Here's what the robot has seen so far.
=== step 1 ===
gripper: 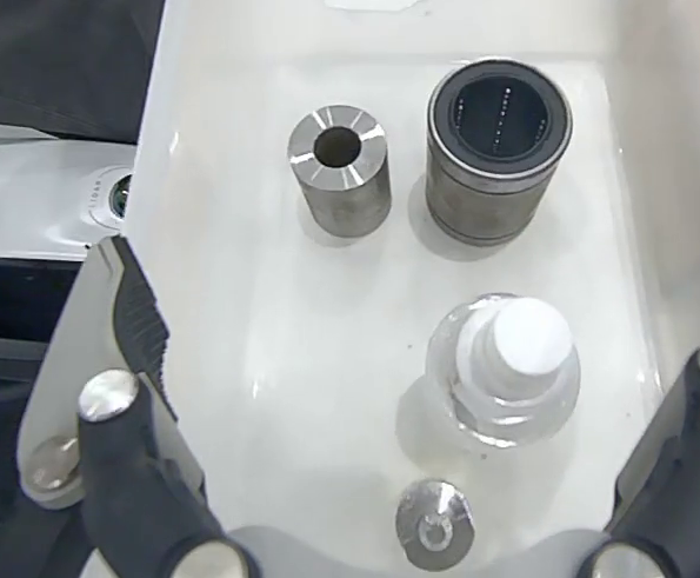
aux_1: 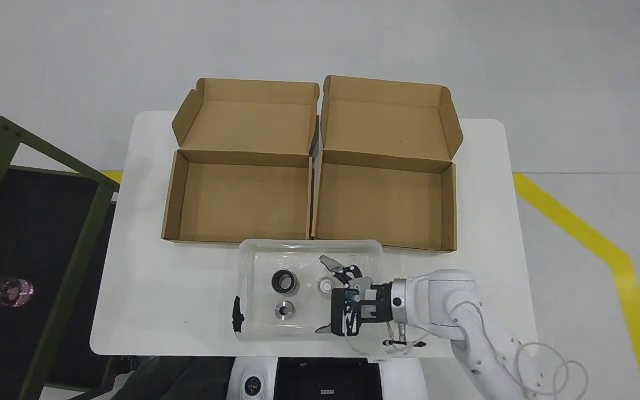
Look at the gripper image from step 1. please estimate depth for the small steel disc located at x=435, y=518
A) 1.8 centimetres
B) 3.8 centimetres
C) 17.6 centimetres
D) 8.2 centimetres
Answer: C
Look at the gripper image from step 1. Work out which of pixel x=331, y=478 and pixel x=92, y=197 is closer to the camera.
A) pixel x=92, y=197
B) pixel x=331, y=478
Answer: B
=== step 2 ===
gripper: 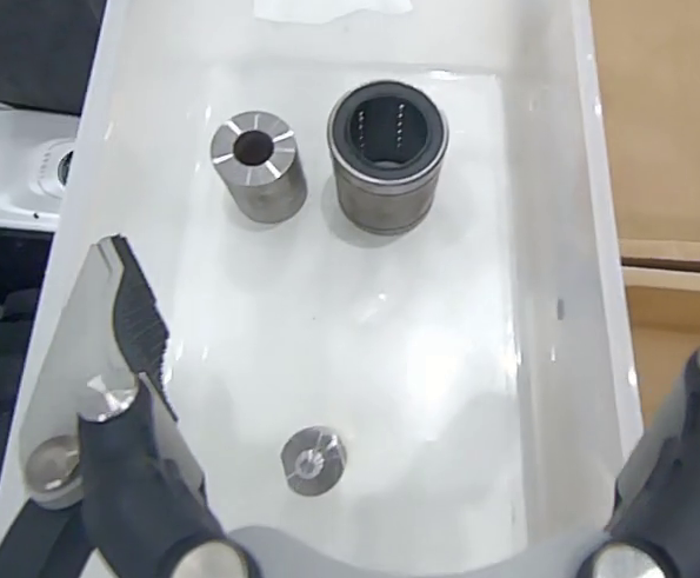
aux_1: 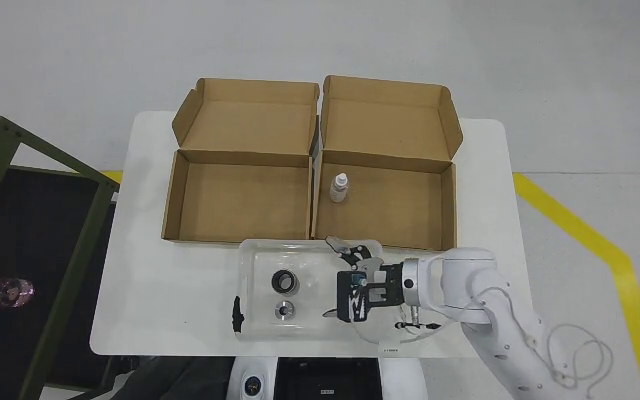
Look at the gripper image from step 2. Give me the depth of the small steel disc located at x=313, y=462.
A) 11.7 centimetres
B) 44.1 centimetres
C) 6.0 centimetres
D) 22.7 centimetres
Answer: D
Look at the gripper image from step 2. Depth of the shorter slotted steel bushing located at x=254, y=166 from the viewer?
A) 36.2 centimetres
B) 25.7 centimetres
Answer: B
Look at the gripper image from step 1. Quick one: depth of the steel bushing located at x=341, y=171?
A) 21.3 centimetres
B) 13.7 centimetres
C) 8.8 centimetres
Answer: A
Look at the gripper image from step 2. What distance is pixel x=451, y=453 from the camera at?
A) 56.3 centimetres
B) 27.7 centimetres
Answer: B
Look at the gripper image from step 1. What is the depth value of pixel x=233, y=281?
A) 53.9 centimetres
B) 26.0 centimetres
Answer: B
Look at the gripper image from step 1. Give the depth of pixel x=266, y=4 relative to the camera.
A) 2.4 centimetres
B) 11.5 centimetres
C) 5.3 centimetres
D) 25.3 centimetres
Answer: D
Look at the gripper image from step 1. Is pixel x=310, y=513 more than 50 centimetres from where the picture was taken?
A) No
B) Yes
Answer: A
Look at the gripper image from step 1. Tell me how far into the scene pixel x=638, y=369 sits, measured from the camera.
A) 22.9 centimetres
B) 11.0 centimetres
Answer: A
